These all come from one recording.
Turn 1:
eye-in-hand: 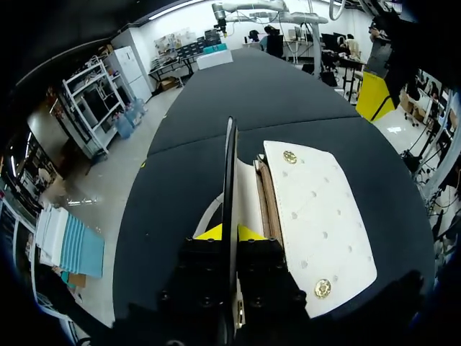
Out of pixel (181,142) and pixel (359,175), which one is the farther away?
pixel (181,142)
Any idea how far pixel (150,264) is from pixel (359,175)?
about 0.430 meters
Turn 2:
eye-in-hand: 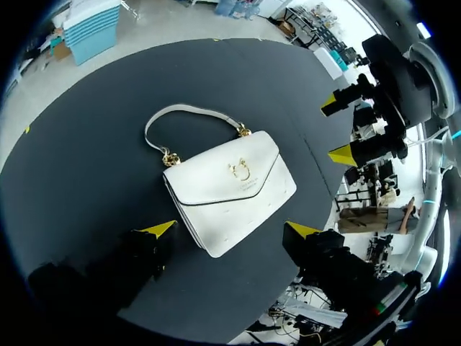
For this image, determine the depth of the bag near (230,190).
about 0.214 meters
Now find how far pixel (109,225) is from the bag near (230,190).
about 0.201 meters
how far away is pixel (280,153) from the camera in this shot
about 0.361 meters
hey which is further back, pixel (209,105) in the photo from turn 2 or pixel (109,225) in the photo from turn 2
pixel (209,105) in the photo from turn 2
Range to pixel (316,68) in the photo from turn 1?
about 1.640 meters
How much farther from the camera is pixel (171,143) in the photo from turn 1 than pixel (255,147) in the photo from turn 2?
0.165 meters
